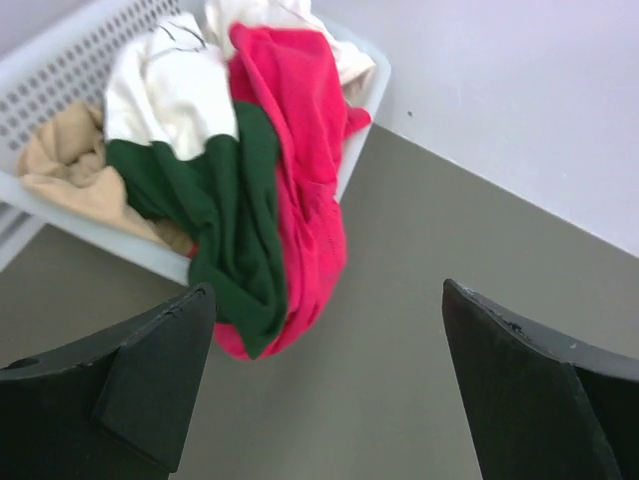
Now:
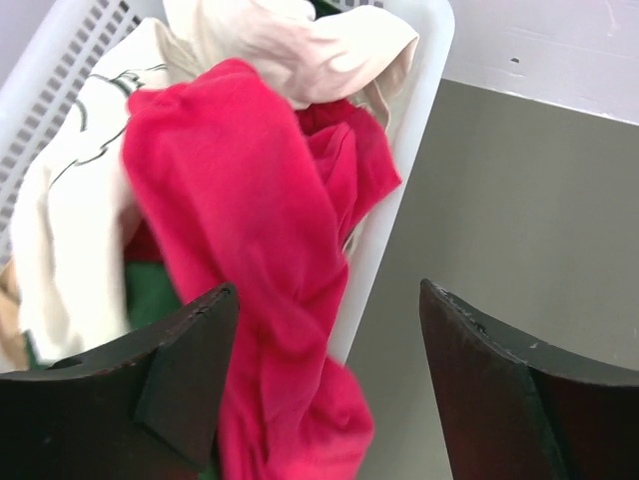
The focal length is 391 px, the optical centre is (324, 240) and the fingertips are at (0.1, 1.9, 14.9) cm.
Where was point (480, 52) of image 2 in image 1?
[392, 104]
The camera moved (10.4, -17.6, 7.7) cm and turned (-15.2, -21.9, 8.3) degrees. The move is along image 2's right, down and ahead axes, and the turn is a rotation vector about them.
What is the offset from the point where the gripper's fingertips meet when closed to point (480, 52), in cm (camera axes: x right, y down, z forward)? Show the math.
In image 1: (392, 104)
Lens distortion: small
Corrected for the turn = (392, 104) rotated by (15.2, 21.9, -8.3) degrees = (555, -89)
Disparity in y = -89 - 52 = -141 px
Pixels from centre = -89 - 240 = -329 px
Depth = (focal length × move down - pixels from centre × move ahead) / disparity = (391 × (-17.6) - (-329) × 7.7) / (-141) = (-6881.6 - (-2533.3)) / (-141) = -4348.3 / (-141) = 30.8 cm
Right of the camera ≈ 12.5 cm
Down from the camera ≈ -15.0 cm
From the fingertips = (right, down, depth) - fingertips = (12.5, -15.0, 30.8) - (0.1, 1.9, 14.9) = (12.4, -16.9, 15.9) cm
Between the fingers? no
